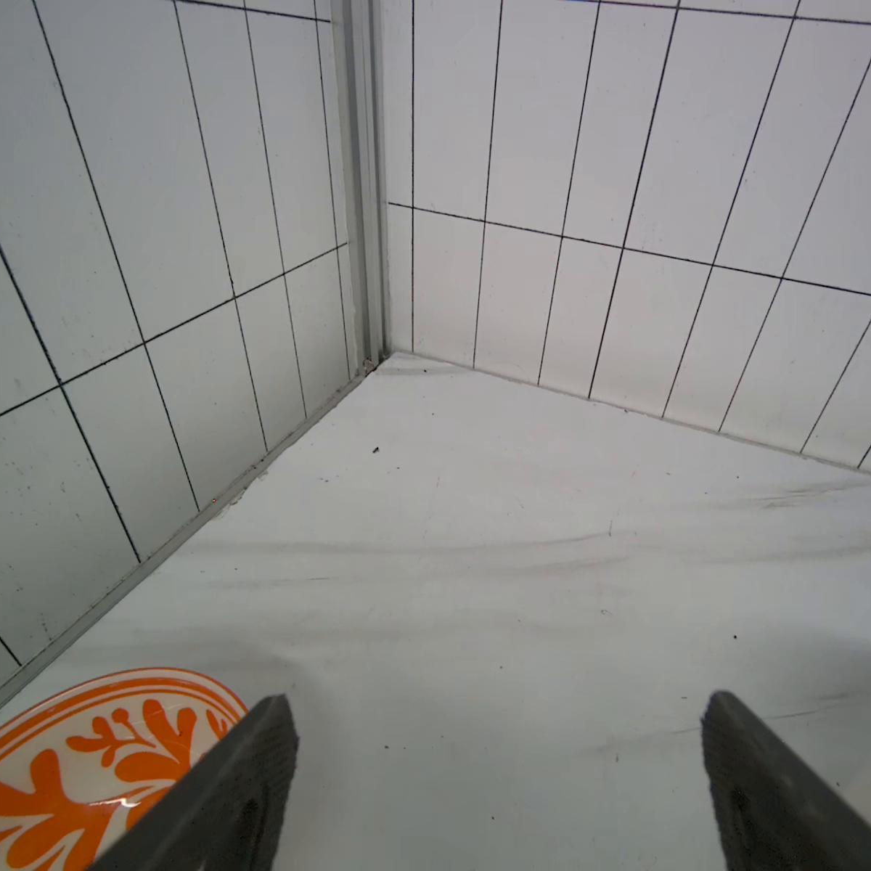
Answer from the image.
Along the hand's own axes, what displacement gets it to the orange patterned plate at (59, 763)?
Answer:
Left: 15.0 centimeters, then down: 9.0 centimeters, then forward: 4.5 centimeters.
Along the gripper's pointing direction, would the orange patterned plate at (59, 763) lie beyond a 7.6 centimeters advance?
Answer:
No.
